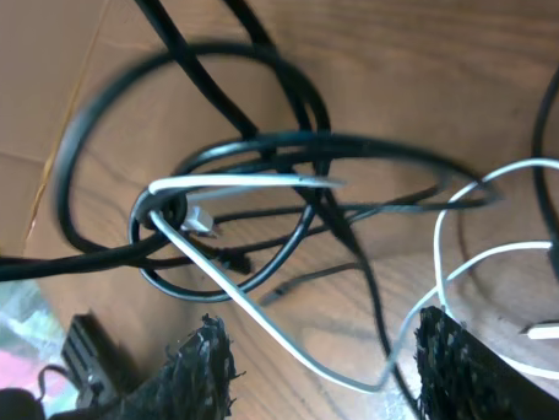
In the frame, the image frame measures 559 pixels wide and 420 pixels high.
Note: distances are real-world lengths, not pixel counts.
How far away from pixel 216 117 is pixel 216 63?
0.072 metres

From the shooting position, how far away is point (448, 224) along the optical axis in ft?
0.816

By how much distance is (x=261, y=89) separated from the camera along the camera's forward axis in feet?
1.335

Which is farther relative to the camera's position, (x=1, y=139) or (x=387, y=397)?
(x=1, y=139)

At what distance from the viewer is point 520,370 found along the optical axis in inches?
8.11

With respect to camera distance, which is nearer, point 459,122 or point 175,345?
point 459,122

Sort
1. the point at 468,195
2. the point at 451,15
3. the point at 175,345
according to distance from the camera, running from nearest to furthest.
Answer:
1. the point at 468,195
2. the point at 451,15
3. the point at 175,345

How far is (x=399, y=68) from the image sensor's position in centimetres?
29.7

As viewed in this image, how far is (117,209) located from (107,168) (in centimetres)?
8.8

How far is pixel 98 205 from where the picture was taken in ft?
2.076

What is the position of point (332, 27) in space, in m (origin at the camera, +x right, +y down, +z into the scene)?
(0.049, -0.164, 0.353)

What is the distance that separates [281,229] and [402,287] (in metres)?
0.126

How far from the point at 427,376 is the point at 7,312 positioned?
1.015 meters

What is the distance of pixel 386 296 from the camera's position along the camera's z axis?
271mm

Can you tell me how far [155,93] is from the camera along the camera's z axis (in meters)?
0.571

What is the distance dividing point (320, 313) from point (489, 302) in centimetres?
12.6

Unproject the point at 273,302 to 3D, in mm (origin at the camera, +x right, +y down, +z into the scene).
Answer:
(-4, 79, 343)

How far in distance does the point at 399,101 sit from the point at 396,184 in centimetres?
6.5

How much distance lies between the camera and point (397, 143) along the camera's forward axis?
28.4 centimetres

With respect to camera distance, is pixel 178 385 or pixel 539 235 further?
pixel 539 235

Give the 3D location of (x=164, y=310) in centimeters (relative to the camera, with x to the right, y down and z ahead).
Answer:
(-12.6, 11.1, 45.6)

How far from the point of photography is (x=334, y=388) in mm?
287

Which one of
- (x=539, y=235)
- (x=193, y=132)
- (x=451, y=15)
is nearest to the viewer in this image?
(x=539, y=235)
